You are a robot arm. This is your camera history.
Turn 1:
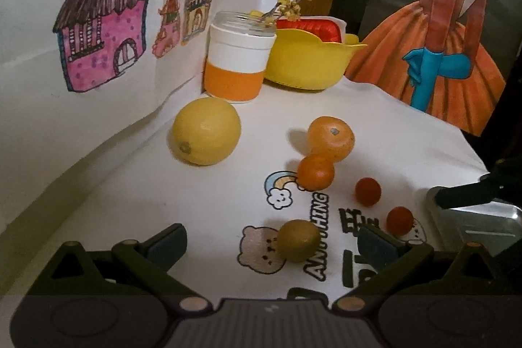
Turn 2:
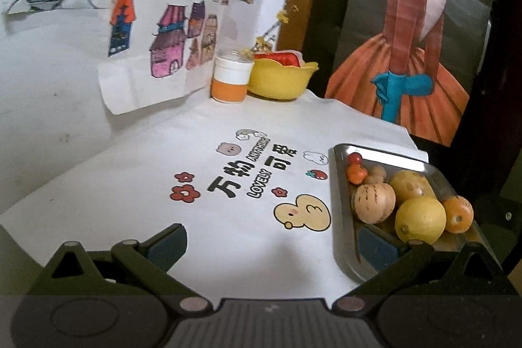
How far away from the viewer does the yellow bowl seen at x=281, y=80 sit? 59.7 cm.
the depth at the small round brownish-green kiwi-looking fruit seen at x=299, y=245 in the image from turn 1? 15.6 cm.
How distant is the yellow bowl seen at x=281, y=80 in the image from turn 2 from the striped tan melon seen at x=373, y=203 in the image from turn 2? That's roughly 41.6 cm.
